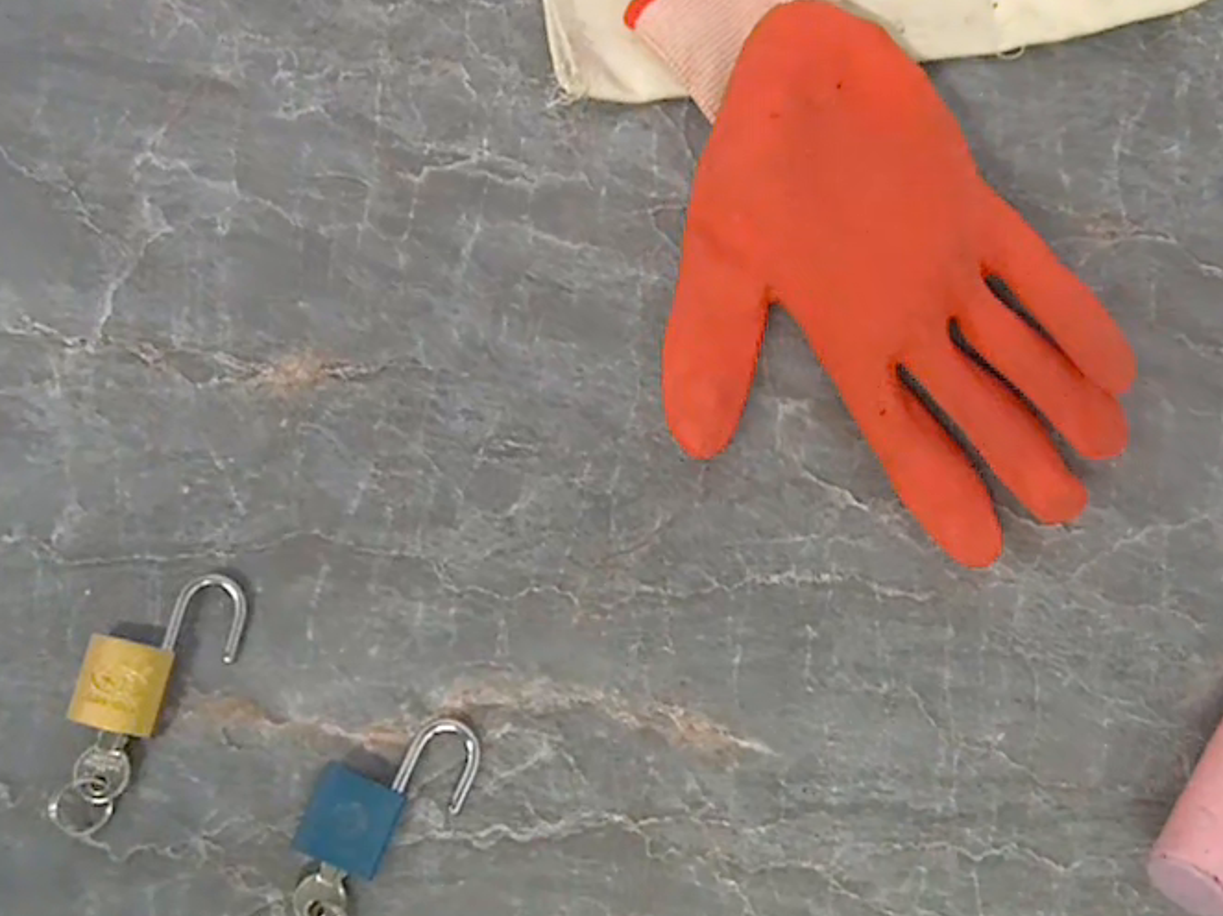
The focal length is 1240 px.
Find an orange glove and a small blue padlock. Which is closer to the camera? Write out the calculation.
Orange glove: pixel (854, 229), depth ≈ 39.6 cm
Small blue padlock: pixel (348, 830), depth ≈ 35.5 cm
Depths: 35.5 < 39.6
Answer: small blue padlock
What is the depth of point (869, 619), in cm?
39.1
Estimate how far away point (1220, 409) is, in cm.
41.7
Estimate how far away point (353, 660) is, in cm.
37.6
